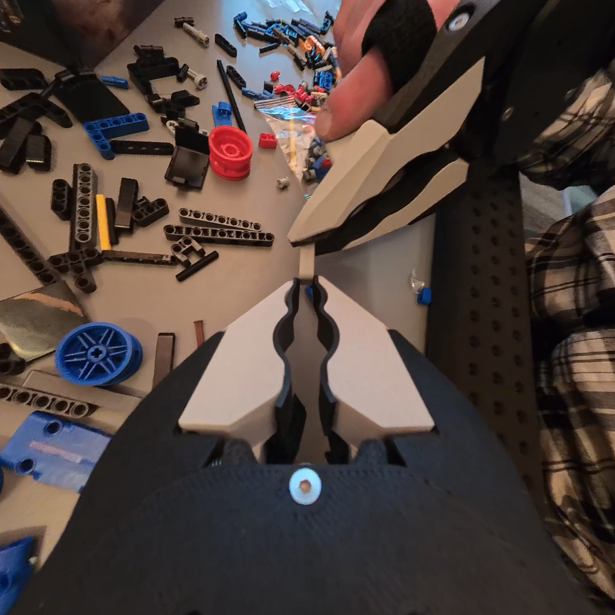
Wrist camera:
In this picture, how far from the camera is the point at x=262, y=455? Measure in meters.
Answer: 0.149 meters
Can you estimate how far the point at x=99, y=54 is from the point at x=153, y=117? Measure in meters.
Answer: 0.057 meters
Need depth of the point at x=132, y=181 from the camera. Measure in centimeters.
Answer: 16.7 centimeters
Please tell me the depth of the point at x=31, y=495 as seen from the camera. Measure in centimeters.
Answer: 11.8 centimeters
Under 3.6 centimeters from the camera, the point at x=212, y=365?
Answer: no
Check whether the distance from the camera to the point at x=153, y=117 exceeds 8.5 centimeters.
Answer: yes
